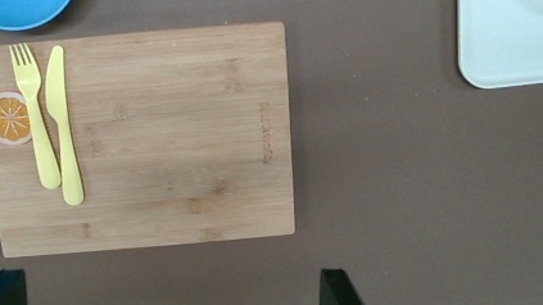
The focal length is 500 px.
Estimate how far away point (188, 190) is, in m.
0.547
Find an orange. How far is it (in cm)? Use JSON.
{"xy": [5, 112], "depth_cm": 52.4}
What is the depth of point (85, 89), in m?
0.524
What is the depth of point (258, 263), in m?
0.578
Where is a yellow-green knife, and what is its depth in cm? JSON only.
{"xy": [54, 77], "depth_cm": 51.8}
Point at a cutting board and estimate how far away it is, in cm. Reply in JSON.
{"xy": [180, 112], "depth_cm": 53.1}
